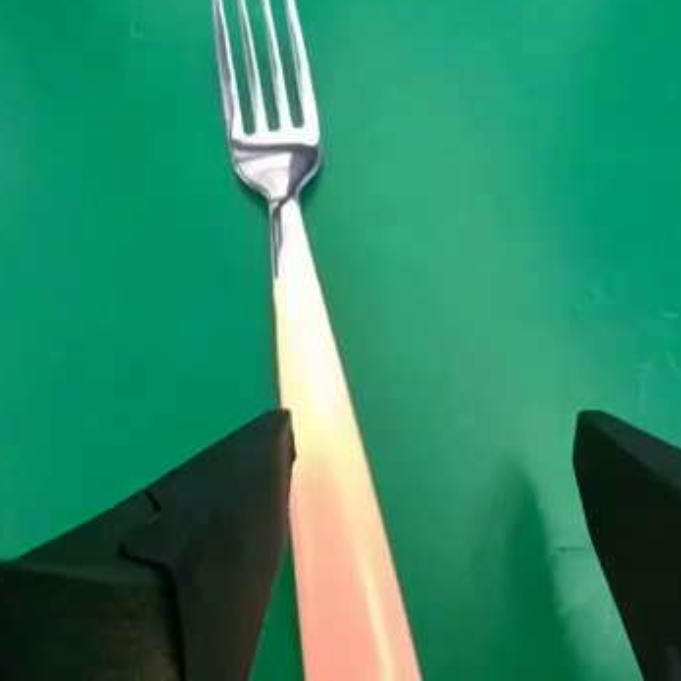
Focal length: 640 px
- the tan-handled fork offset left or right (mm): left: 14
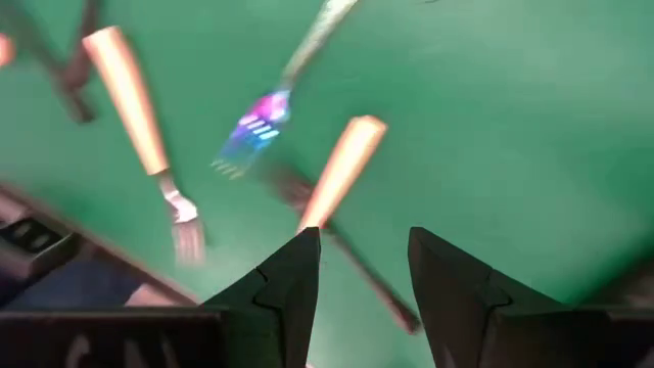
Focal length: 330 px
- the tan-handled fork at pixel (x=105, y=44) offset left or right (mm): left: 180
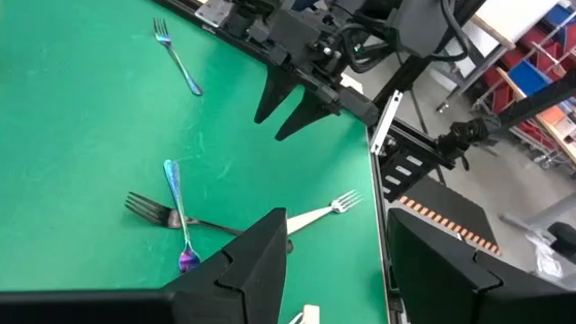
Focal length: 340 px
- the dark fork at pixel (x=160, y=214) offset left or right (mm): left: 172
